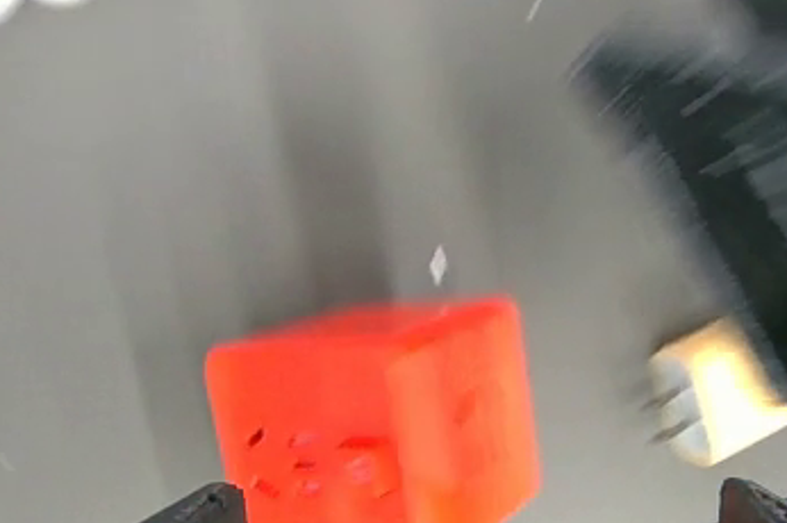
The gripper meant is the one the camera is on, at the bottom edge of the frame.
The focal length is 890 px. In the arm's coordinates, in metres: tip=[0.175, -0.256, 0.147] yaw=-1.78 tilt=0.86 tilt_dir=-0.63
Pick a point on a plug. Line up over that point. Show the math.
Plug: pixel (717, 396)
Going straight down, the gripper lands at: (363, 446)
Error right in the image ~ 0.142 m
Error up in the image ~ 0.000 m
Image right, in the arm's axes = (cos(yaw), sin(yaw)) = (cos(-1.78), sin(-1.78)) = (-0.208, -0.978)
Image up, in the arm's axes = (-sin(yaw), cos(yaw)) = (0.978, -0.208)
Move = error right * image right + error up * image up = 0.142 * (-0.208, -0.978) + 0.000 * (0.978, -0.208) = (-0.030, -0.139) m
Target = tip + move = (0.175, -0.256) + (-0.030, -0.139) = (0.145, -0.395) m
Distance to move = sqrt((-0.030)**2 + (-0.139)**2) = 0.142 m
Lined up to begin with (within 0.02 m)? 0.142 >= 0.02, so no
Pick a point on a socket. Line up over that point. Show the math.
Socket: pixel (376, 440)
Going straight down, the gripper lands at: (363, 446)
Error right in the image ~ 0.003 m
Error up in the image ~ 0.002 m
Image right, in the arm's axes = (cos(yaw), sin(yaw)) = (cos(-1.78), sin(-1.78)) = (-0.208, -0.978)
Image up, in the arm's axes = (-sin(yaw), cos(yaw)) = (0.978, -0.208)
Move = error right * image right + error up * image up = 0.003 * (-0.208, -0.978) + 0.002 * (0.978, -0.208) = (0.001, -0.003) m
Target = tip + move = (0.175, -0.256) + (0.001, -0.003) = (0.176, -0.259) m
Distance to move = sqrt(0.001**2 + (-0.003)**2) = 0.003 m
Lined up to begin with (within 0.02 m)? 0.003 < 0.02, so yes
